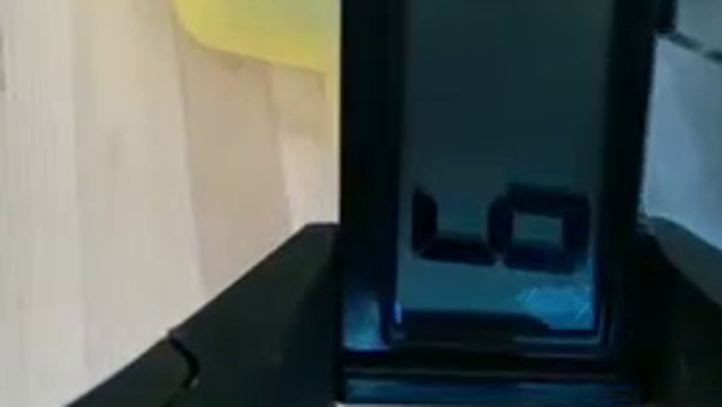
How far does the camera sit from point (48, 239)?
=> 0.312 m
Quick one: depth of the dark flat block located at (493, 142)?
=> 0.094 m
i need the depth for point (255, 247)
=> 0.371 m
Compute the depth of point (330, 358) in camera coordinates.
=> 0.094 m
Point (100, 200) nearer to the lens than point (521, 286)?
=> No
the depth at point (302, 236)?
=> 0.103 m
